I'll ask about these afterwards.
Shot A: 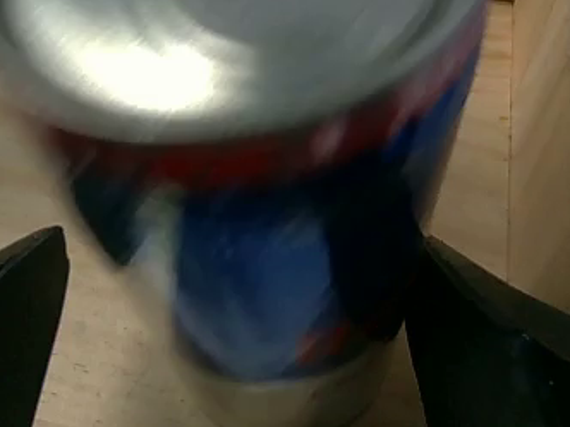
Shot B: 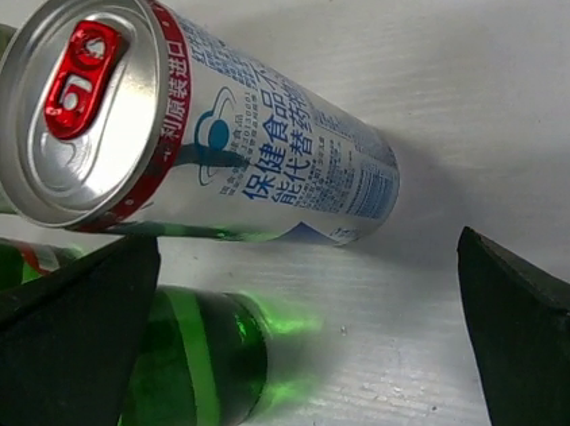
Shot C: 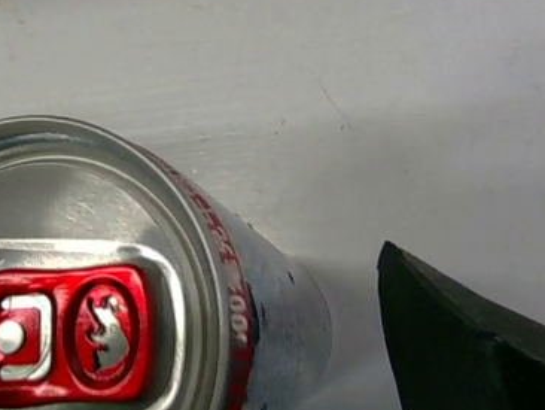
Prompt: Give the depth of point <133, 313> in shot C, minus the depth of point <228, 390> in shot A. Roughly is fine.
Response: -57 millimetres

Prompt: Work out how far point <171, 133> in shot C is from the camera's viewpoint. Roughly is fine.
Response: 211 millimetres

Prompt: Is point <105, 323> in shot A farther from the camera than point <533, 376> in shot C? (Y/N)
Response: Y

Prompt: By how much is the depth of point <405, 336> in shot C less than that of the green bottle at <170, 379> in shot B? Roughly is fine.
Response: 54 millimetres

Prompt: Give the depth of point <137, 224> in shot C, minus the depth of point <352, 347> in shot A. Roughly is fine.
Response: -46 millimetres

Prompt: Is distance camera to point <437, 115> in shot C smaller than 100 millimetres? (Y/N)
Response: N

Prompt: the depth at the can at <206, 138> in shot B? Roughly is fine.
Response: 108 millimetres

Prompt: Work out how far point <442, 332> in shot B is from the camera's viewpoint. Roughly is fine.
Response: 199 millimetres

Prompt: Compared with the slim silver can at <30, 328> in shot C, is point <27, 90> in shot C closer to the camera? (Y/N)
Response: N

